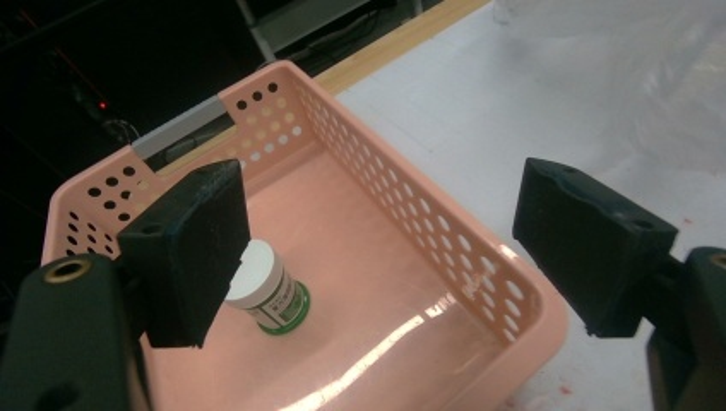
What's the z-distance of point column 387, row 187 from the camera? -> The image puts point column 387, row 187 at a depth of 230 millimeters.
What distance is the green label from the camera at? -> The estimated depth of the green label from the camera is 204 millimeters.
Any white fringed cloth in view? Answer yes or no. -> no
